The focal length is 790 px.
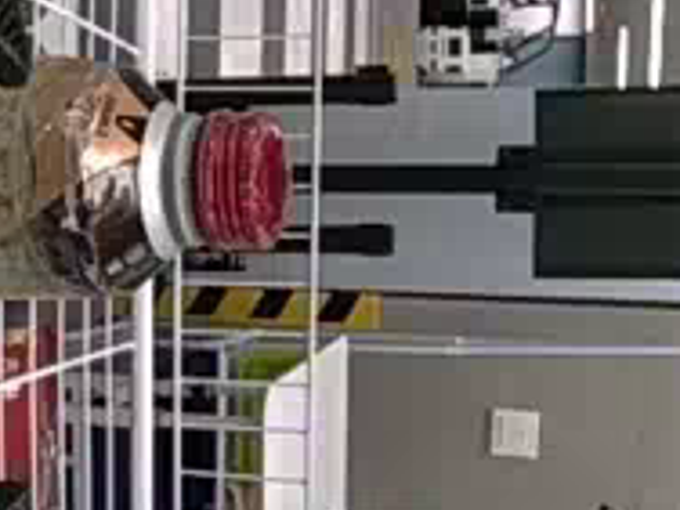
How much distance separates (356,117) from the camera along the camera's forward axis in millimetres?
2162

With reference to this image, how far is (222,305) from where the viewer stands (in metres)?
2.209

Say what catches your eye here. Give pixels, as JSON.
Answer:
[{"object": "red-capped bottle", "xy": [27, 179]}]

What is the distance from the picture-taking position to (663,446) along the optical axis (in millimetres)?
1957

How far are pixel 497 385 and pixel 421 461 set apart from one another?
0.292 metres

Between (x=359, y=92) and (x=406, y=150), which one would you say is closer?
(x=359, y=92)

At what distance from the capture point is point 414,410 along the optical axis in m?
2.096

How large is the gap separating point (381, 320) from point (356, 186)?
0.811 m

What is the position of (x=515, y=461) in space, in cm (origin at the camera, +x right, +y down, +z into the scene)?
(45.9, 54.3, 203.9)

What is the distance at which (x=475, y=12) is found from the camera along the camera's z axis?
8.816 meters

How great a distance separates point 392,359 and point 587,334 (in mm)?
511

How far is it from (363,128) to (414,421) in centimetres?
80.6

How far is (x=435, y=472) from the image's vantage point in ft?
6.836

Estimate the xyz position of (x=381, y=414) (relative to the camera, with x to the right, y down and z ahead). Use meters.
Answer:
(0.112, 0.434, 2.118)

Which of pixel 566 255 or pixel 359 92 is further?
pixel 359 92

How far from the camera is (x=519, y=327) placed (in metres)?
2.033

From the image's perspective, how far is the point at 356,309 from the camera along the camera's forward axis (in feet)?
6.897
